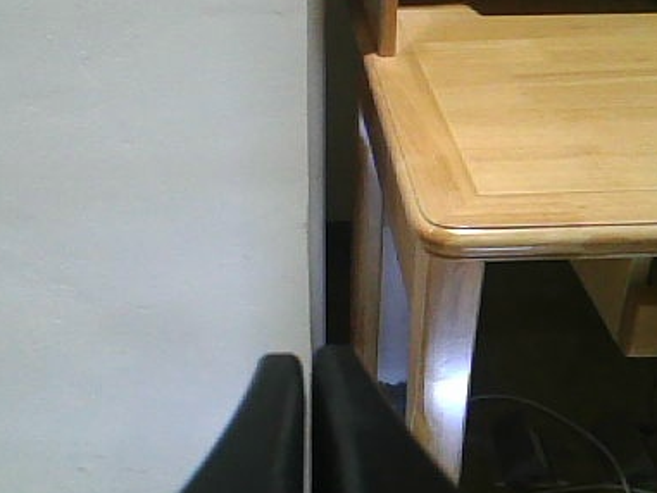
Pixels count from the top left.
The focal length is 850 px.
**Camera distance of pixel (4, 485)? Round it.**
approx. 103 cm

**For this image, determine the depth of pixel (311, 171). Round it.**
approx. 83 cm

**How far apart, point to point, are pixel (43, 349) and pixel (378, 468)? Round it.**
approx. 90 cm

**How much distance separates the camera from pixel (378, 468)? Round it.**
approx. 9 cm

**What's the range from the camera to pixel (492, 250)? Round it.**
approx. 53 cm

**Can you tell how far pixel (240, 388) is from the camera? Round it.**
approx. 97 cm

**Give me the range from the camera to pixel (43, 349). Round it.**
approx. 92 cm

